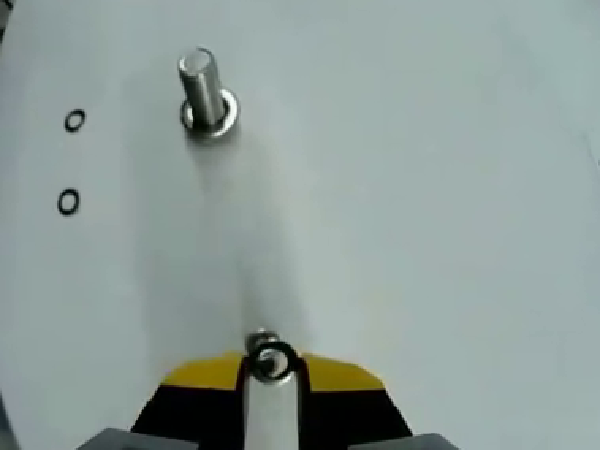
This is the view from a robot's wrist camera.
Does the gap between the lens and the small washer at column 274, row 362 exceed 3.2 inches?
yes

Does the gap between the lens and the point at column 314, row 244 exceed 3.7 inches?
yes

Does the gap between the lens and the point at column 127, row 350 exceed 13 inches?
no

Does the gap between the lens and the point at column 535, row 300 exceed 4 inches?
yes

